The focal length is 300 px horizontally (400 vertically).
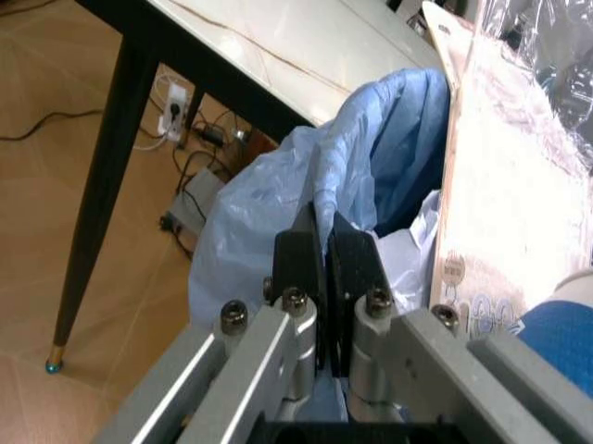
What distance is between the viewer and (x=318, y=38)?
42.1 centimetres

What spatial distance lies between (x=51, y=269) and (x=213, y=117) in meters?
0.841

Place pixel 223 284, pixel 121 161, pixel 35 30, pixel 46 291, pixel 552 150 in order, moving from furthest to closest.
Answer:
pixel 35 30 > pixel 46 291 > pixel 121 161 > pixel 552 150 > pixel 223 284

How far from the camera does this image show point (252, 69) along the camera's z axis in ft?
0.963

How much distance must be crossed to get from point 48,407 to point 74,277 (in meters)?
0.319

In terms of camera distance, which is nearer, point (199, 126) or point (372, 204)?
point (372, 204)

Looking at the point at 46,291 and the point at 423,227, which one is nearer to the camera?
the point at 423,227

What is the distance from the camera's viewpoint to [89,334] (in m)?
0.792

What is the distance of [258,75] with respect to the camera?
0.294 m

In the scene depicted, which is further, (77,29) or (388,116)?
(77,29)

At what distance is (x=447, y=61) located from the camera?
165 millimetres

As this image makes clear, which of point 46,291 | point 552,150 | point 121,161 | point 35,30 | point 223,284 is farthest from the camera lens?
point 35,30

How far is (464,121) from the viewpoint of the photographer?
6.11 inches

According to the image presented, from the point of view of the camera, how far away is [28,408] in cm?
67.0

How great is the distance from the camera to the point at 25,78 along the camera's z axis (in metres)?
1.060

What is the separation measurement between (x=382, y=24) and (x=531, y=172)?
60.2cm

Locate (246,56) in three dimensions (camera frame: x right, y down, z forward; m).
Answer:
(-0.049, -0.125, 0.300)

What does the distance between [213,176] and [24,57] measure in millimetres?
748

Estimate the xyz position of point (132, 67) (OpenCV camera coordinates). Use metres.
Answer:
(-0.194, -0.140, 0.357)

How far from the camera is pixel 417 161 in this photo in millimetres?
167

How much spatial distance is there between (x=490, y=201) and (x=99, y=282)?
38.74 inches

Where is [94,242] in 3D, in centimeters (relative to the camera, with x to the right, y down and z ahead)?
(-34.7, 2.5, 51.4)

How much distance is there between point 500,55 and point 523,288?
98mm
